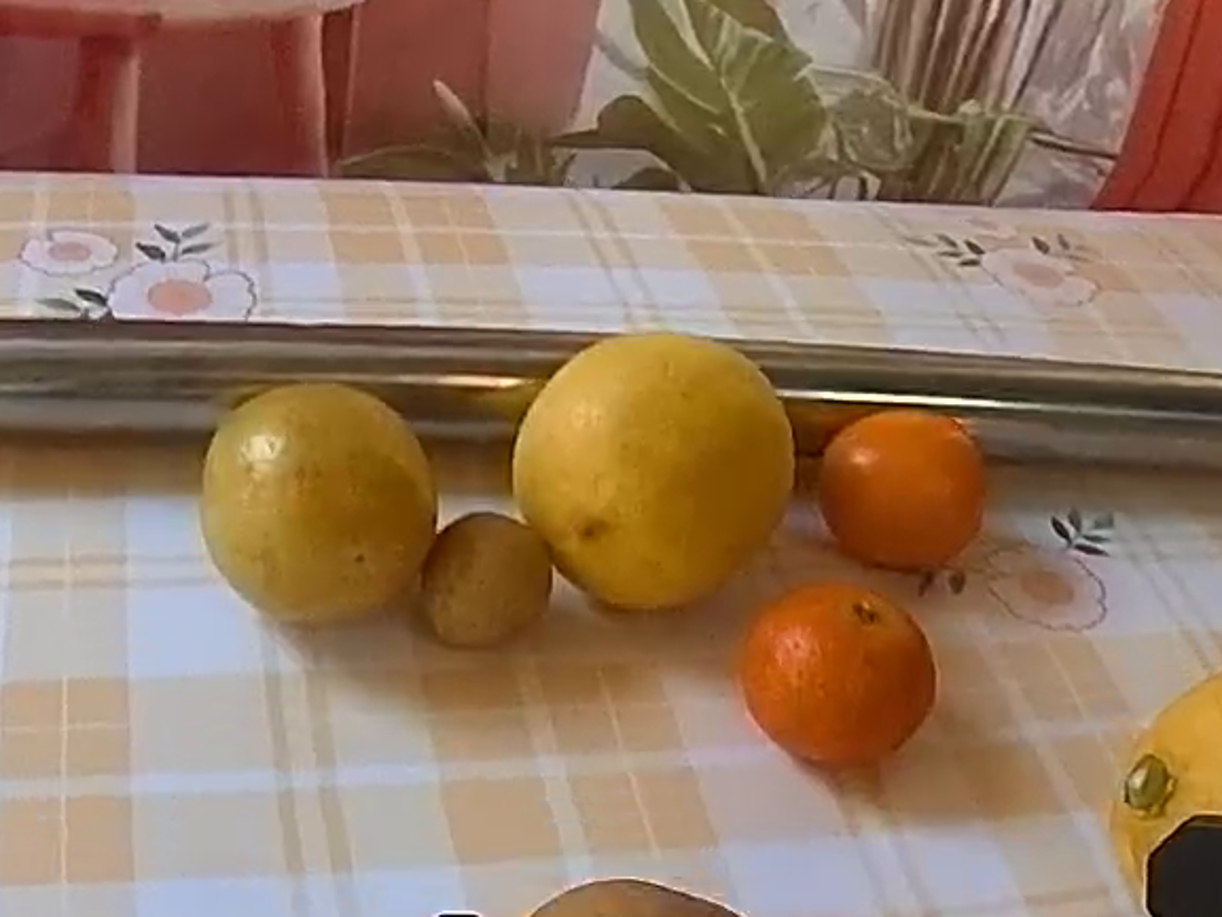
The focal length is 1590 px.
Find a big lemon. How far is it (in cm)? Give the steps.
Pixel: (653, 469)
Edges: (548, 543), (770, 384)
Size in the image = sqrt((770 - 548)^2 + (543 - 384)^2) = 273 px
Real size: about 5.5 cm
Depth = focal length * real size / size in the image = 1590 * 5.5 / 273 = 32.0 cm
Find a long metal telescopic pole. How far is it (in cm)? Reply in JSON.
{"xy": [128, 378], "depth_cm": 32.9}
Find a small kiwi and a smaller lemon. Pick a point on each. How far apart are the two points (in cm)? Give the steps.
Small kiwi: at (483, 574), depth: about 30.5 cm
Smaller lemon: at (314, 500), depth: about 28.8 cm
Offset in the image plane: about 3.3 cm
Depth offset = 30.5 - 28.8 = 1.7 cm
Total distance = sqrt(offset in the image plane^2 + depth offset^2) = sqrt(3.3^2 + 1.7^2) = 3.7 cm
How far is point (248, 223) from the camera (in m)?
0.435
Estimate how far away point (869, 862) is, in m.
0.293
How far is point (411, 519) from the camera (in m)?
0.299
